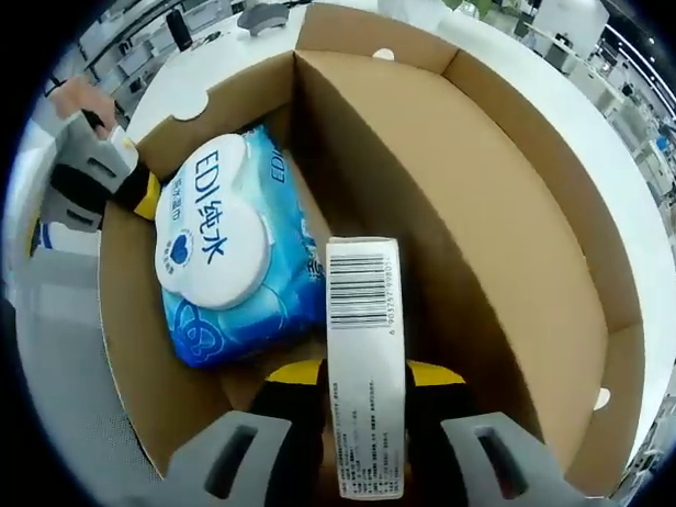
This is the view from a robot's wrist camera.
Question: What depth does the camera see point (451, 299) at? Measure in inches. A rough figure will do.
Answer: I'd estimate 3 inches.

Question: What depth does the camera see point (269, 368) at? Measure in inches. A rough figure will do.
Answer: I'd estimate 5 inches.

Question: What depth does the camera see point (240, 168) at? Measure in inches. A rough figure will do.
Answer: I'd estimate 4 inches.

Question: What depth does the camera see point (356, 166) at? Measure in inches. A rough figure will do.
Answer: I'd estimate 4 inches.

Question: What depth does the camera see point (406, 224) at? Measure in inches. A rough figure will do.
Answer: I'd estimate 3 inches.

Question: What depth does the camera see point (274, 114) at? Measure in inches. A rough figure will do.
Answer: I'd estimate 6 inches.

